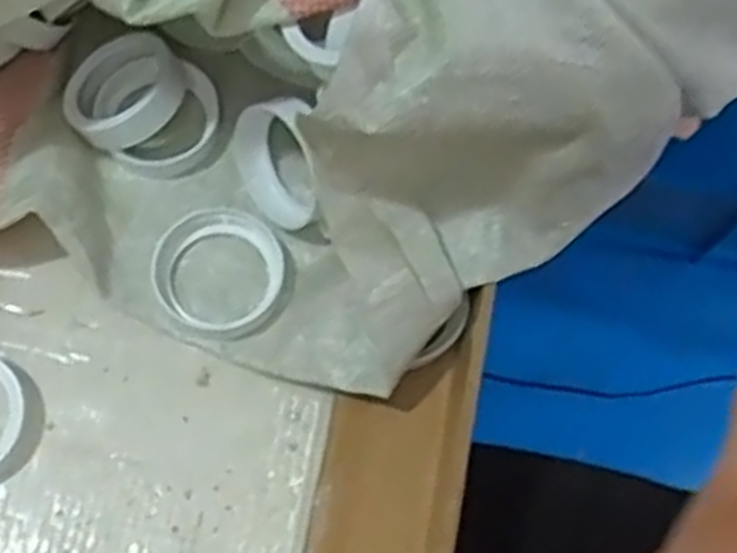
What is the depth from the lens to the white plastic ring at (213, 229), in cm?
40.7
